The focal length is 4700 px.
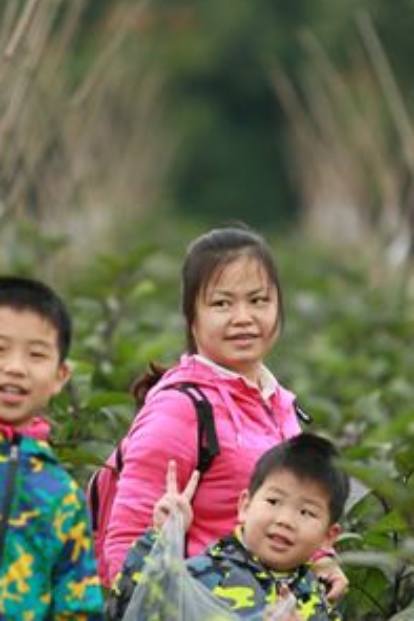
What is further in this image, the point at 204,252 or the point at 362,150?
the point at 362,150

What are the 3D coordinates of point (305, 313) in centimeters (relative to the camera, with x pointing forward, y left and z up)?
(2739, -58, -2)

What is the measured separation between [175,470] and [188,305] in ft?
1.79

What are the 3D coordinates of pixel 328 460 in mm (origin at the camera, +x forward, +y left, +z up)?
(7163, -186, -229)

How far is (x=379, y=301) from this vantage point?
28.3m

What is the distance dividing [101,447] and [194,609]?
8.77 ft

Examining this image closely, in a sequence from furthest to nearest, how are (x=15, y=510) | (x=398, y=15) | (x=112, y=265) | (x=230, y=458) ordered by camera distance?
(x=398, y=15)
(x=112, y=265)
(x=230, y=458)
(x=15, y=510)

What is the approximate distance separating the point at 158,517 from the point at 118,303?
268 inches

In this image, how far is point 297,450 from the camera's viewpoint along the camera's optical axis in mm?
7147

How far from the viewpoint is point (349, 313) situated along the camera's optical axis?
2522cm

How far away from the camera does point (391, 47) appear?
72040 millimetres

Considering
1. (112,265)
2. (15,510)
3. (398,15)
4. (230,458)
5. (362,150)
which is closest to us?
(15,510)

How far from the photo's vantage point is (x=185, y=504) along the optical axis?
729cm

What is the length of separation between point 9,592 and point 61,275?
1785 cm

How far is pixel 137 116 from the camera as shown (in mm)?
58487

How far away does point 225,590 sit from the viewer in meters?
7.16

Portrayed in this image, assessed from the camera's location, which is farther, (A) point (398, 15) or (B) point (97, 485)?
(A) point (398, 15)

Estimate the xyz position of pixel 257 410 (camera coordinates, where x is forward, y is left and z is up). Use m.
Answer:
(7.95, -0.09, -0.17)

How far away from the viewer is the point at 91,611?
21.2 ft

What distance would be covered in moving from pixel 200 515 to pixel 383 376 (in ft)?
38.5

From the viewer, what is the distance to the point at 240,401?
7921mm

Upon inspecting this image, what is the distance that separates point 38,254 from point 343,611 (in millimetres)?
12031

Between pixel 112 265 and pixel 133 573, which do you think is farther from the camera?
pixel 112 265
